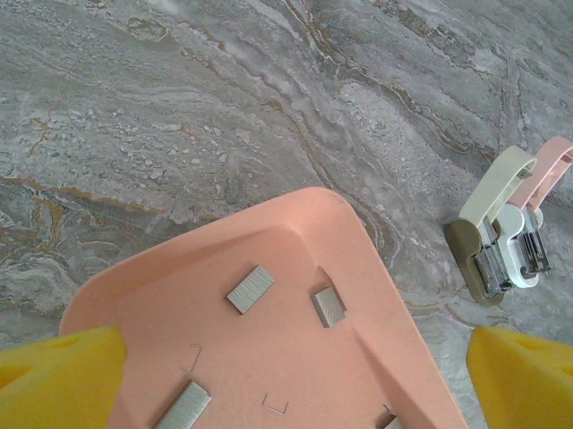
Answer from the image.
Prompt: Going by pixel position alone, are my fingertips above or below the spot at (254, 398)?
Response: above

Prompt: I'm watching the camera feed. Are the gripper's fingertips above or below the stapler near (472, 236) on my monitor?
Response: below

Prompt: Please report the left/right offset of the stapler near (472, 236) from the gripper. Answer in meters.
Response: 0.12 m right

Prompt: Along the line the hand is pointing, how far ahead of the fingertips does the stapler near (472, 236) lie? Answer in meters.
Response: 0.14 m

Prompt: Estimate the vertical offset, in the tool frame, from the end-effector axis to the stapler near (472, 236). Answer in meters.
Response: 0.04 m down

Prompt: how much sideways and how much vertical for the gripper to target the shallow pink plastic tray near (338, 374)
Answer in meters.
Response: 0.02 m right / 0.09 m down

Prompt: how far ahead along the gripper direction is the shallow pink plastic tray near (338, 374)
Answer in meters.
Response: 0.06 m

